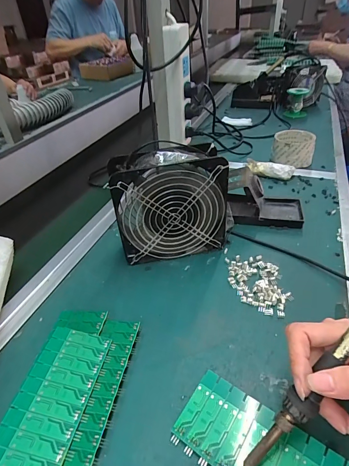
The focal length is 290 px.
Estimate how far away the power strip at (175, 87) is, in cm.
58.2
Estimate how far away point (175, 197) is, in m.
0.379
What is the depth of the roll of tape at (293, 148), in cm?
64.1
